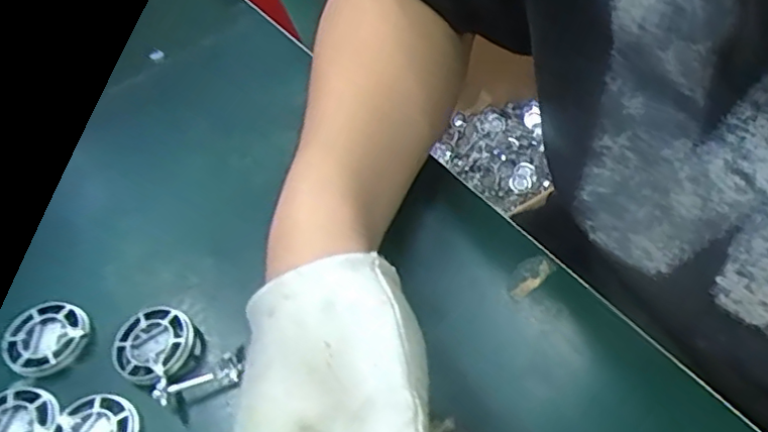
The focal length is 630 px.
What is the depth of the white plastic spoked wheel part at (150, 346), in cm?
32.0
